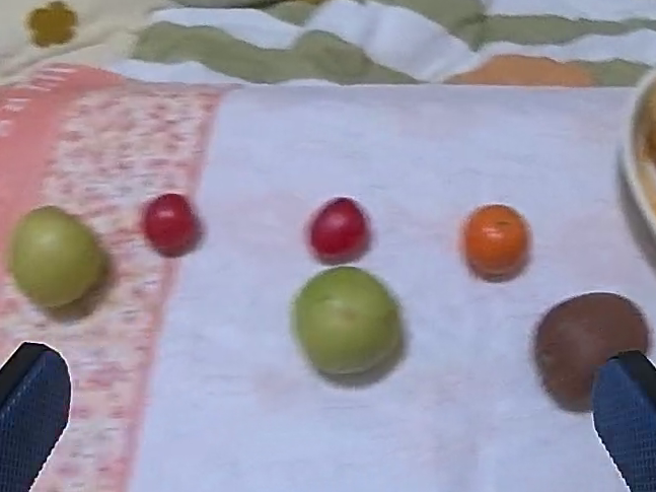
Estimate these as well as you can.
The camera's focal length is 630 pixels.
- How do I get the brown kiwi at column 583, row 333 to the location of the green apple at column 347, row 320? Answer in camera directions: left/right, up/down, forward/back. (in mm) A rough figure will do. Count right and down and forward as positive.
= (-110, -9, 6)
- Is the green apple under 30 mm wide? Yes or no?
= No
